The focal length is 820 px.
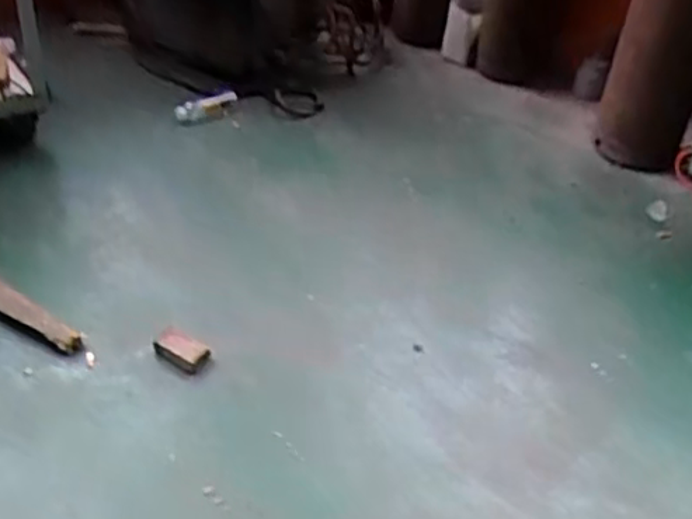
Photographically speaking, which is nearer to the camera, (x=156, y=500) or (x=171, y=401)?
(x=156, y=500)

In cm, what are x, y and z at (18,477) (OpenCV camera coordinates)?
(-61.3, 40.9, 152.4)

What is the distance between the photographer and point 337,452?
1613mm

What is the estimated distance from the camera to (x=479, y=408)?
175.4 cm

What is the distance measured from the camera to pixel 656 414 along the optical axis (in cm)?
173.9

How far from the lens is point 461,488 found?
61.11 inches

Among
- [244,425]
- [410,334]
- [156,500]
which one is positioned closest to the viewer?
[156,500]

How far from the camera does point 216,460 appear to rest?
1.56 metres

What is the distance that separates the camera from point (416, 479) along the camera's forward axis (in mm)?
1565

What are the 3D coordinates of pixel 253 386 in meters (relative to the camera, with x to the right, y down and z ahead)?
(-0.196, 0.269, 1.733)

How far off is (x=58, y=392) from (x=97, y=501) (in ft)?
1.01

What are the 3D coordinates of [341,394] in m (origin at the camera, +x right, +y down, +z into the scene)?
(-0.009, 0.288, 1.739)

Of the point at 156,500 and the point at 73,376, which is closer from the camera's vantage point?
the point at 156,500

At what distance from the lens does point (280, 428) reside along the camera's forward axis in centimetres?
165.6

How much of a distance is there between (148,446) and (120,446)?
5.3 centimetres

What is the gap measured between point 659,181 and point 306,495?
1.47 meters

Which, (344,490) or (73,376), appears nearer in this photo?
(344,490)

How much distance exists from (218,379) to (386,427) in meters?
0.37

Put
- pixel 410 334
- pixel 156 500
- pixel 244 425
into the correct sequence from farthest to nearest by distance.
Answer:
1. pixel 410 334
2. pixel 244 425
3. pixel 156 500

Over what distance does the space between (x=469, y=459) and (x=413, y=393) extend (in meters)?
0.20

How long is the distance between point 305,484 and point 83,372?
1.836 ft

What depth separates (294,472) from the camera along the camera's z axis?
5.180ft

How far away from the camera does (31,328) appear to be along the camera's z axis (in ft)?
6.17
